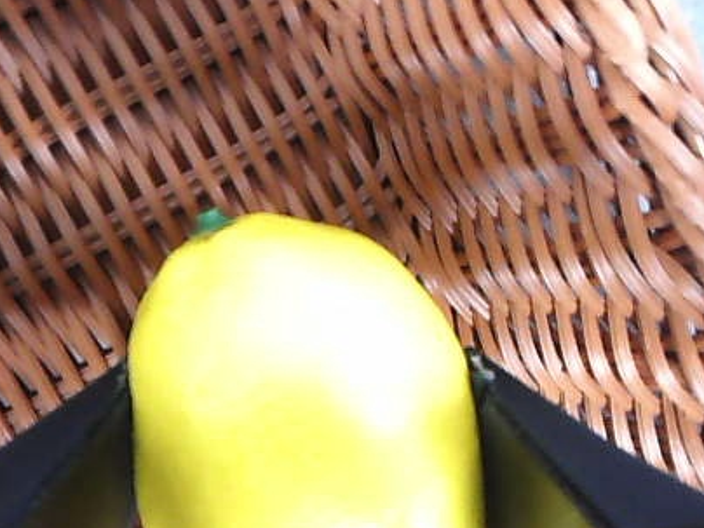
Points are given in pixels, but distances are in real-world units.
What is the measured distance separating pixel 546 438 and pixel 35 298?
3.82 inches

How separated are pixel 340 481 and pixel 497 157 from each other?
65 millimetres

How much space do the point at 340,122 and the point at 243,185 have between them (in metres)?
0.023

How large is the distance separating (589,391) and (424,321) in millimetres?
54

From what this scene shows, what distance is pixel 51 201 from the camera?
0.146 meters

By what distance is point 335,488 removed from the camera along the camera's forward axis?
102mm

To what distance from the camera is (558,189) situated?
0.134m

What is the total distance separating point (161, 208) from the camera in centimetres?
15.2

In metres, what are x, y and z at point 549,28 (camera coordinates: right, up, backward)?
(0.030, 0.036, -0.120)

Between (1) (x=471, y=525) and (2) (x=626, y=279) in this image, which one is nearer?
(1) (x=471, y=525)

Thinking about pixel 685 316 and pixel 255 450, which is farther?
pixel 685 316

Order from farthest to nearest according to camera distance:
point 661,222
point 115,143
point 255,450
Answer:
point 115,143 > point 661,222 > point 255,450

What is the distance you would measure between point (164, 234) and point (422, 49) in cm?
6.1

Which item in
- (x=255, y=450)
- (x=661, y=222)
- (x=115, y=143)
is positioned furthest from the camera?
(x=115, y=143)

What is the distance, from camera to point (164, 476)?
0.109 m

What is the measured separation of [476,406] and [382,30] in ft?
0.222

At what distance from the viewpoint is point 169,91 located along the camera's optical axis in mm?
148

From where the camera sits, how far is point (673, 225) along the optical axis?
12.4 centimetres

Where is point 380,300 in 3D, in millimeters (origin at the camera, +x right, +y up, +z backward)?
(4, -5, -112)

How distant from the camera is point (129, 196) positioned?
0.151 m

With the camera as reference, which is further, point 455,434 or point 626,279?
point 626,279

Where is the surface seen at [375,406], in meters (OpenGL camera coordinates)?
(0.003, -0.019, -0.104)

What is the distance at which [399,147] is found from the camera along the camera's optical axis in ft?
0.501
